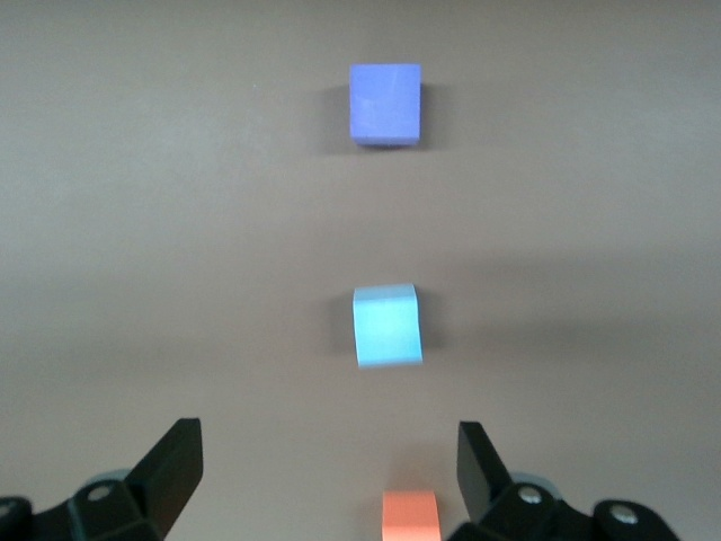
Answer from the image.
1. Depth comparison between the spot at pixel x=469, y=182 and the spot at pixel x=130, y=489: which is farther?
the spot at pixel x=469, y=182
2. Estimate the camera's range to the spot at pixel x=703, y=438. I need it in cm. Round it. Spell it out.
forty-seven centimetres
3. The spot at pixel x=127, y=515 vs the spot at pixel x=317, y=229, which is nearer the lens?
the spot at pixel x=127, y=515
